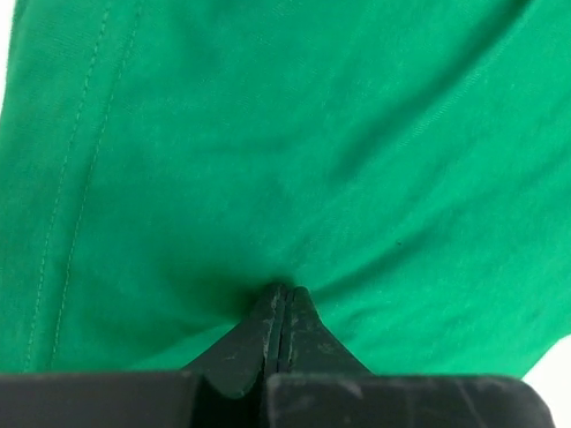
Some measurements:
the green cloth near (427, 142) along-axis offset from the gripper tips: 0.030 metres
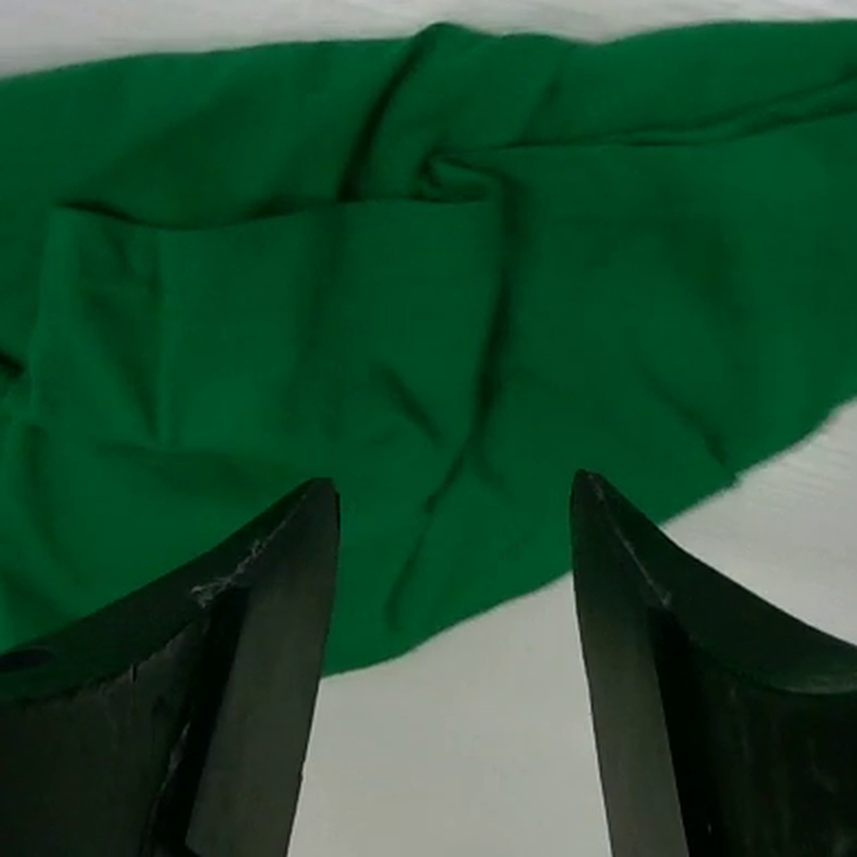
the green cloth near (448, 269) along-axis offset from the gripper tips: 0.081 metres
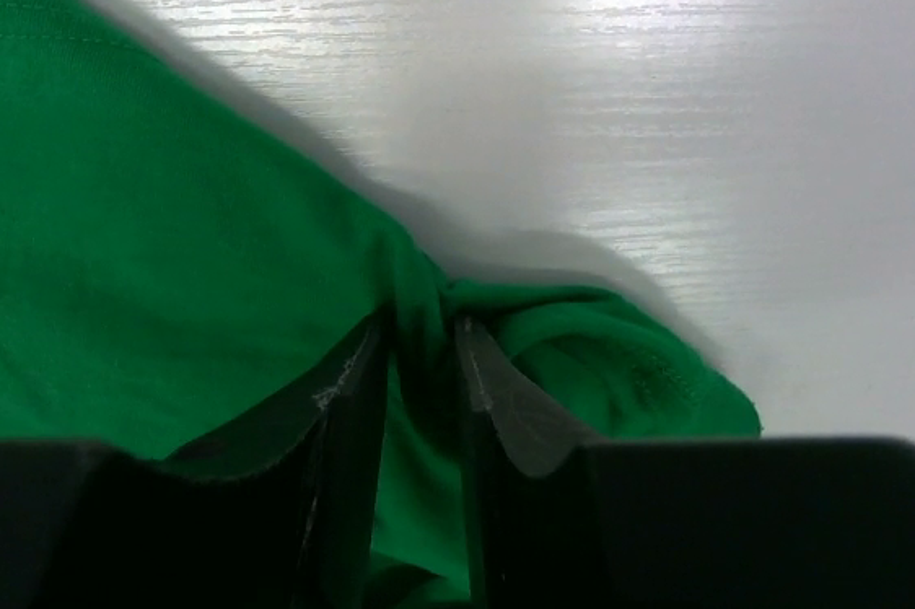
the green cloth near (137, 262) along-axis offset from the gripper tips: 0.012 metres
